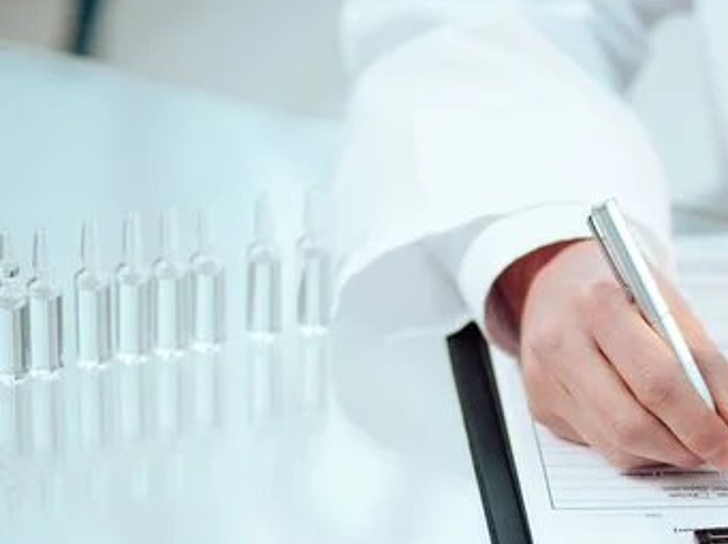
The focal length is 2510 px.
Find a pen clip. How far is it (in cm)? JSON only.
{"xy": [609, 250], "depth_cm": 101.7}
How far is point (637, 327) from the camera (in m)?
1.032
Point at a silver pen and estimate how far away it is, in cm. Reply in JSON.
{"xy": [645, 291], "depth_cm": 101.6}
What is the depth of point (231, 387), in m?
1.158
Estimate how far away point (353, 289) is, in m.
1.178
